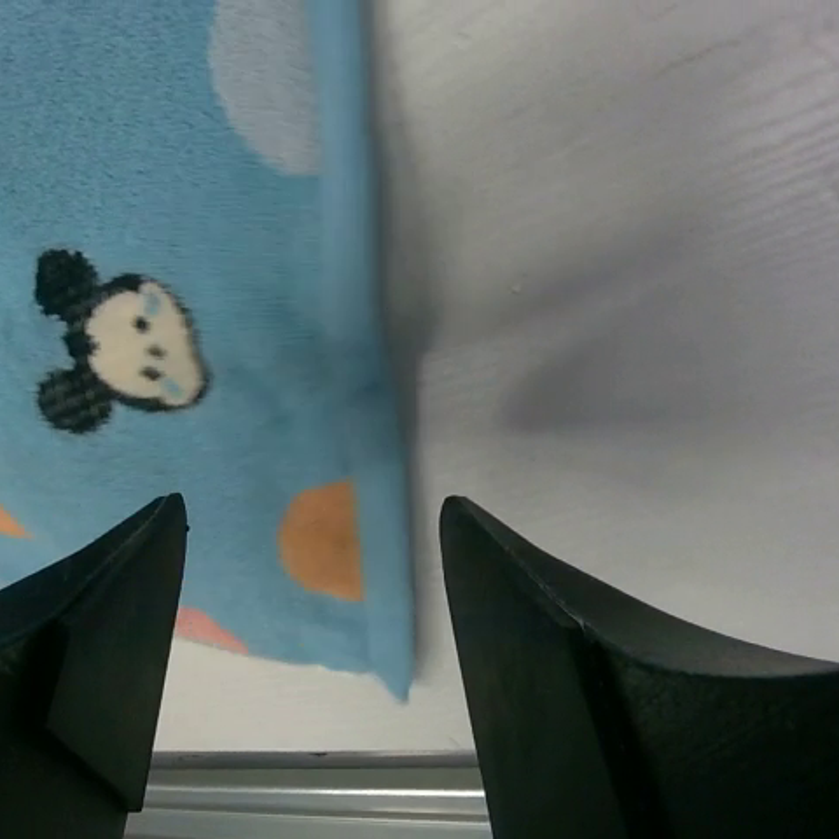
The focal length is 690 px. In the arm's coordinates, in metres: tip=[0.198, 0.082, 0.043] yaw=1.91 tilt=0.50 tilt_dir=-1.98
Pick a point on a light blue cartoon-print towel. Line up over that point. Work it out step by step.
Light blue cartoon-print towel: at (62, 278)
Going straight down, the gripper lands at: (363, 434)
Gap right in the picture ≈ -0.085 m
Gap up in the picture ≈ 0.031 m
Picture right, in the arm's axes = (cos(yaw), sin(yaw)) = (cos(1.91), sin(1.91)) = (-0.333, 0.943)
Picture up, in the arm's axes = (-sin(yaw), cos(yaw)) = (-0.943, -0.333)
Move = gap right × picture right + gap up × picture up = -0.085 × (-0.333, 0.943) + 0.031 × (-0.943, -0.333) = (-0.001, -0.090) m
Goal = tip + move = (0.198, 0.082) + (-0.001, -0.090) = (0.197, -0.008) m
Length of the move = √((-0.001)² + (-0.090)²) = 0.090 m
Lined up before the move (within 0.02 m)? 0.090 ≥ 0.02, so no
